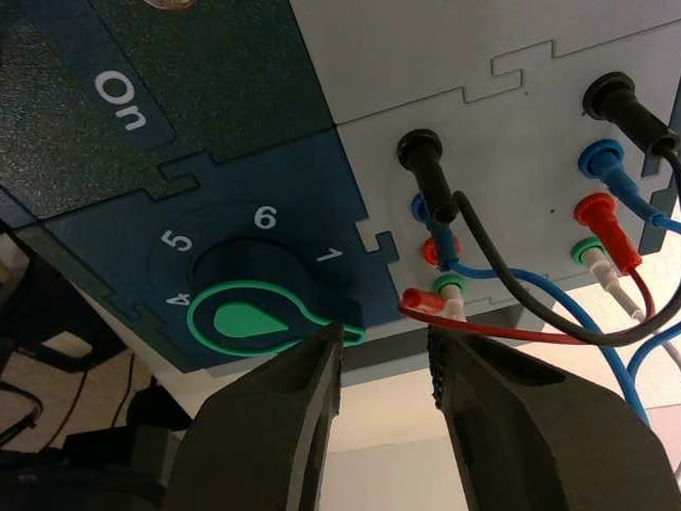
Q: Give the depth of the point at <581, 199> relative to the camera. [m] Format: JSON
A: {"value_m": 0.161}
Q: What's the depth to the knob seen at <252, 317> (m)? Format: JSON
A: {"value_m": 0.161}
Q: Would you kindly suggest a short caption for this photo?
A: Robot gripper at a control panel
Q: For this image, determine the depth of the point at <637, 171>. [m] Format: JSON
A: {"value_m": 0.153}
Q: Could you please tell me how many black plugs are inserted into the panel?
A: Two black plugs
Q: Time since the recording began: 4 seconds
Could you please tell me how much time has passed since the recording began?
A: 4 seconds
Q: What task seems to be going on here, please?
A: The gripper seems to be reaching for the rotary knob on a panel, perhaps to turn it.
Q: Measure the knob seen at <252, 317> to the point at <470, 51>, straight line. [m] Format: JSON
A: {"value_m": 0.109}
